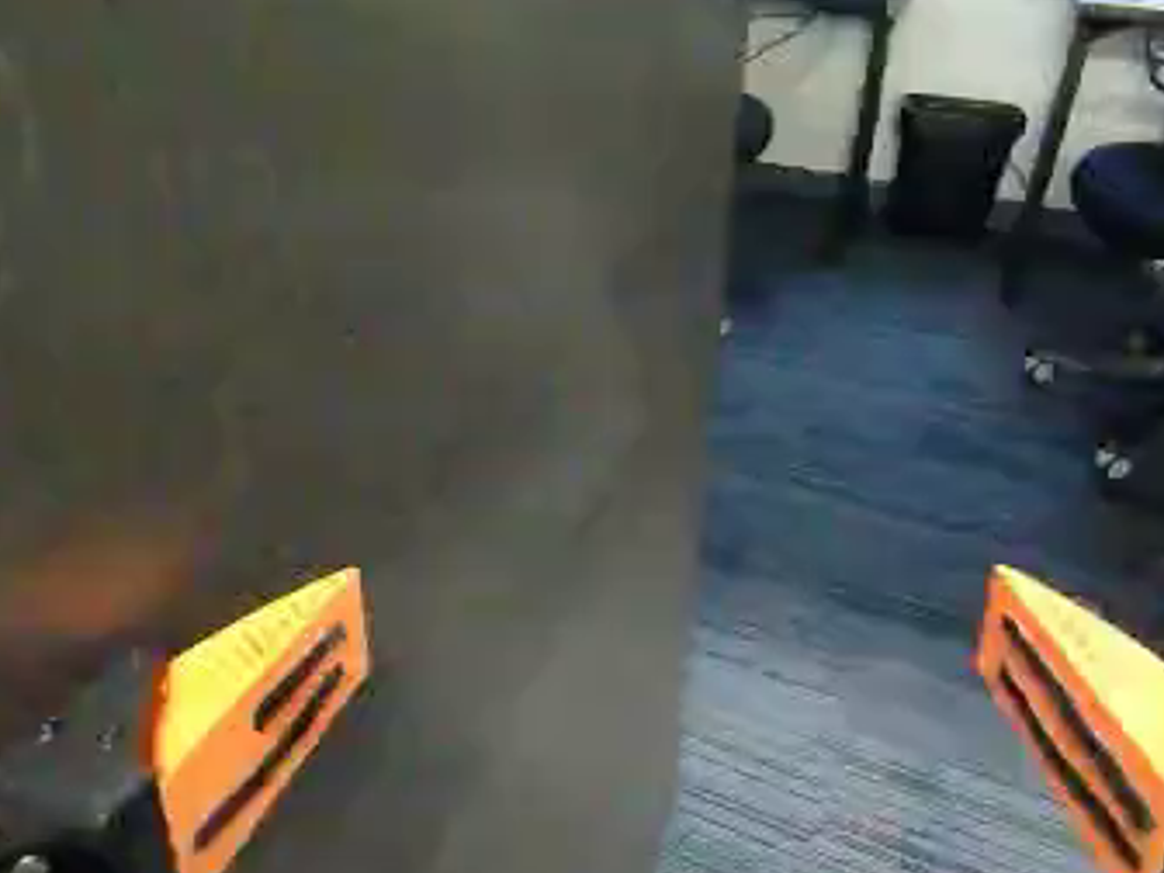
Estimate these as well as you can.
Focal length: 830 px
width check, the black bin vs 0.59 meters: is it wider
(yes/no) No
How far is the black bin from where the picture was taken? Approximately 2.49 meters
